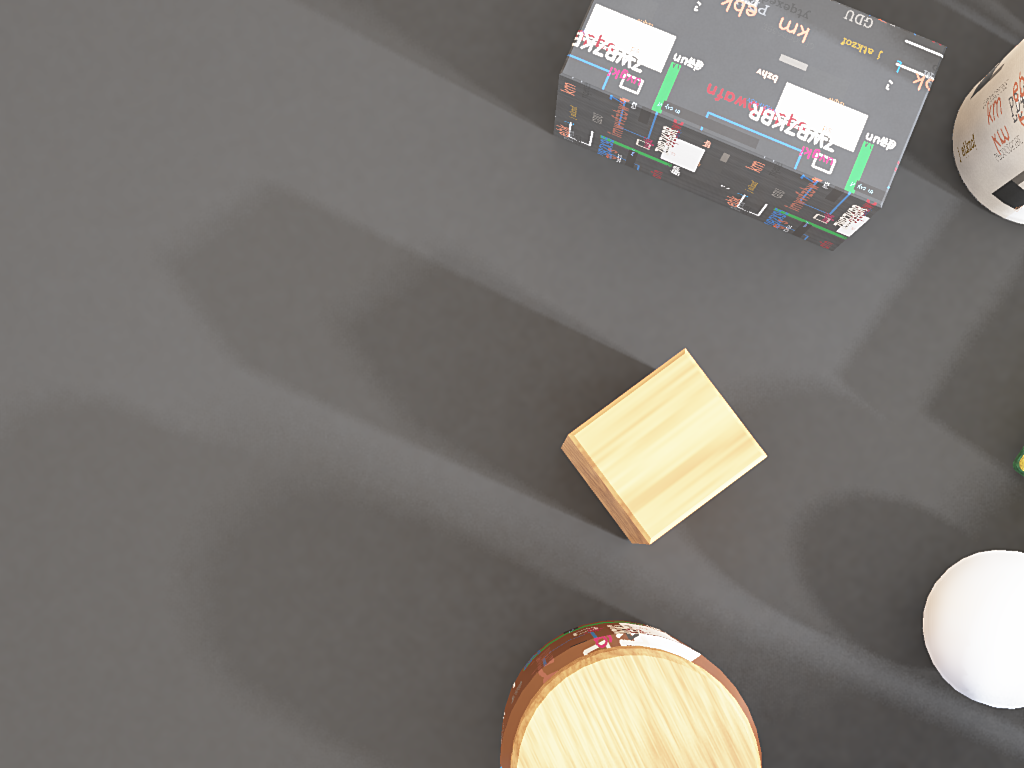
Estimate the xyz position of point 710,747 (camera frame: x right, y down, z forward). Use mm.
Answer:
(62, 114, 433)

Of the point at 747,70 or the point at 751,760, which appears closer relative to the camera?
the point at 751,760

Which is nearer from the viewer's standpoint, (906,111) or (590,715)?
(590,715)

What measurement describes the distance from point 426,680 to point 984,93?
0.305 metres

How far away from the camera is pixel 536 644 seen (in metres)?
0.531

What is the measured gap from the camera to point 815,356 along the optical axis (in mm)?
543

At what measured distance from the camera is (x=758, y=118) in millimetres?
477

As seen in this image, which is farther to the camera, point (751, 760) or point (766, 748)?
point (766, 748)

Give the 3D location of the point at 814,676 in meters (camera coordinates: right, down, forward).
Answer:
(0.116, 0.112, 0.529)

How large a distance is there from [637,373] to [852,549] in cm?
10.8

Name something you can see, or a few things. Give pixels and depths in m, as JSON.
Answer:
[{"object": "box", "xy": [751, 103], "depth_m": 0.477}]

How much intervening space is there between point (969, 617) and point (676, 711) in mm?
121

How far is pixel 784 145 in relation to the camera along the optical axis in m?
0.476

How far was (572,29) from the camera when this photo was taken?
557 mm

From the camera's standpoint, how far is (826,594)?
533mm

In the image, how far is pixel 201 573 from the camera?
534mm

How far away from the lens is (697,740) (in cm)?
43.3
